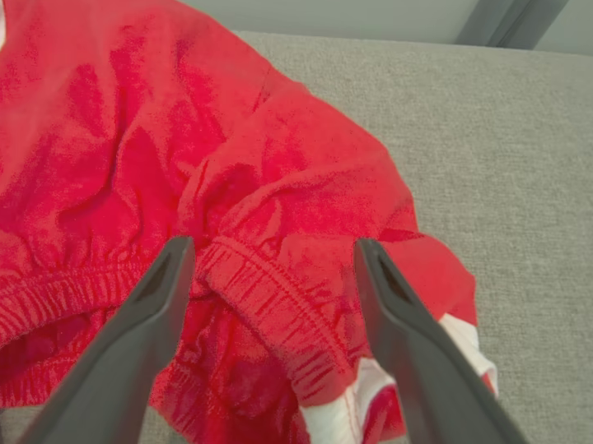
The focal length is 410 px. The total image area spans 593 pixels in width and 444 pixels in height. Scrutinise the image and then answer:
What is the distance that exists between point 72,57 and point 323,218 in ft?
0.463

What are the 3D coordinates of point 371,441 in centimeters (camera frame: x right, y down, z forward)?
(2.3, 6.7, 12.3)

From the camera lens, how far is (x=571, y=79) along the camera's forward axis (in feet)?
0.889

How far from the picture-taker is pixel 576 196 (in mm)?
221

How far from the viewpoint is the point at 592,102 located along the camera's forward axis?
26.1 centimetres

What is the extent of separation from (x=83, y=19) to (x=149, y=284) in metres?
0.173

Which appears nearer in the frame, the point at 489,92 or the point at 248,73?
the point at 248,73

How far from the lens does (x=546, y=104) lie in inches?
10.02

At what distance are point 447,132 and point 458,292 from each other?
0.113 metres

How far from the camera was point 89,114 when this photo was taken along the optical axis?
167 millimetres

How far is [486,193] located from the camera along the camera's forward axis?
21.6 cm

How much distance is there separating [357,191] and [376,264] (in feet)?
0.220

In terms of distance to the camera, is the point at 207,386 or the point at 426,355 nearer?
the point at 426,355

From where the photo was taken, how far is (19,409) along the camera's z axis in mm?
149

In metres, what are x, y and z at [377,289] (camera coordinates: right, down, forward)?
(0.017, 0.014, 0.087)

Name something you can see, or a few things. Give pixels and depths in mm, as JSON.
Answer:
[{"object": "garment", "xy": [80, 136], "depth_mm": 161}]

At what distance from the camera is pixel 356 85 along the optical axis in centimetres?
24.5
